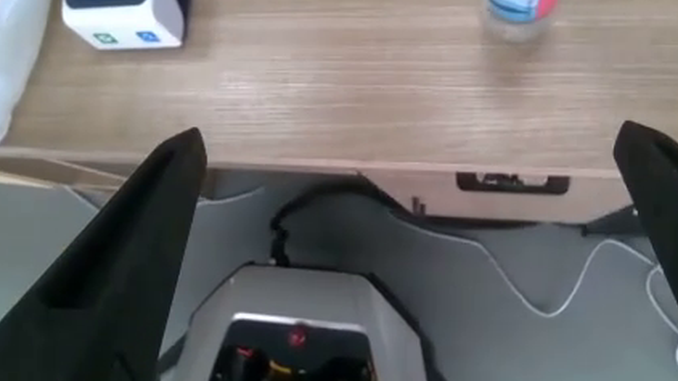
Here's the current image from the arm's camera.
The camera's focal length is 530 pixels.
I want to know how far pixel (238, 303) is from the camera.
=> ~938 millimetres
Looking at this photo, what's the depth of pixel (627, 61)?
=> ~402 millimetres
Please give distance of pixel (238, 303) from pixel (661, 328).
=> ~813 millimetres
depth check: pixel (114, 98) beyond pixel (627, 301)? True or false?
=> false
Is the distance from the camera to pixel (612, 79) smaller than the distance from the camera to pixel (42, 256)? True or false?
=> true
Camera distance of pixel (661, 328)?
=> ~1002 millimetres
